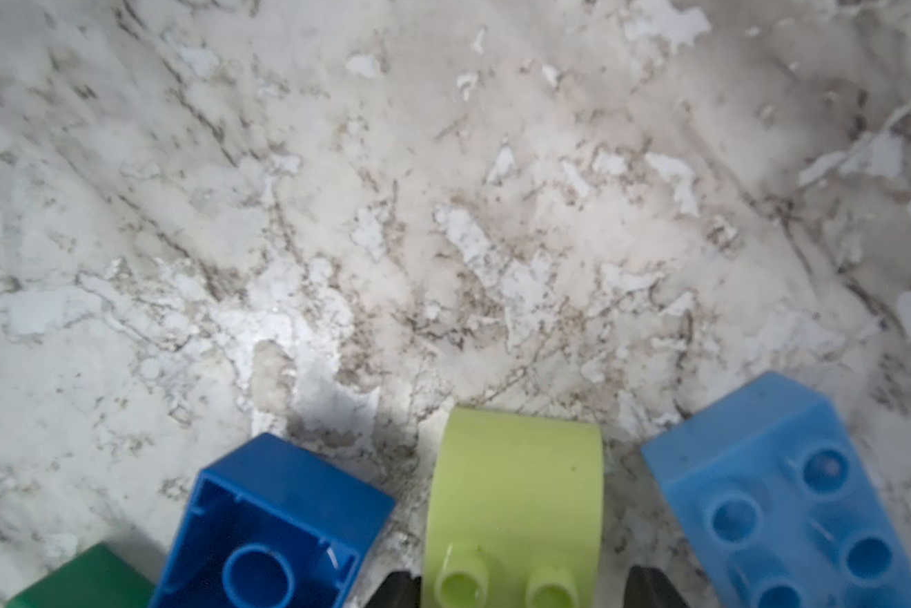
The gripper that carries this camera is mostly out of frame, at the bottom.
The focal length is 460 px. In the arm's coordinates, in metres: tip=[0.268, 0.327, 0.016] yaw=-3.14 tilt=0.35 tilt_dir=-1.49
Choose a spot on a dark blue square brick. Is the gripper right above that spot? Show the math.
Dark blue square brick: at (280, 525)
Going straight down, the gripper lands at: (514, 602)
Error right in the picture: about -0.045 m
Error up in the picture: about 0.017 m
Picture right, in the arm's axes = (cos(yaw), sin(yaw)) = (cos(-3.14), sin(-3.14)) = (-1.000, -0.002)
Picture up, in the arm's axes = (-sin(yaw), cos(yaw)) = (0.002, -1.000)
Move = error right * picture right + error up * picture up = -0.045 * (-1.000, -0.002) + 0.017 * (0.002, -1.000) = (0.045, -0.017) m
Target = tip + move = (0.268, 0.327) + (0.045, -0.017) = (0.313, 0.310) m
Distance to move = sqrt(0.045^2 + (-0.017)^2) = 0.048 m
Lined up (within 0.02 m)? 0.048 >= 0.02, so no
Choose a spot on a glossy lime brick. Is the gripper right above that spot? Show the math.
Glossy lime brick: at (519, 470)
Going straight down, the gripper lands at: (514, 602)
Error right in the picture: about 0.001 m
Error up in the picture: about 0.028 m
Picture right, in the arm's axes = (cos(yaw), sin(yaw)) = (cos(-3.14), sin(-3.14)) = (-1.000, -0.002)
Picture up, in the arm's axes = (-sin(yaw), cos(yaw)) = (0.002, -1.000)
Move = error right * picture right + error up * picture up = 0.001 * (-1.000, -0.002) + 0.028 * (0.002, -1.000) = (-0.001, -0.028) m
Target = tip + move = (0.268, 0.327) + (-0.001, -0.028) = (0.267, 0.299) m
Distance to move = sqrt((-0.001)^2 + (-0.028)^2) = 0.028 m
Lined up (within 0.02 m)? 0.028 >= 0.02, so no
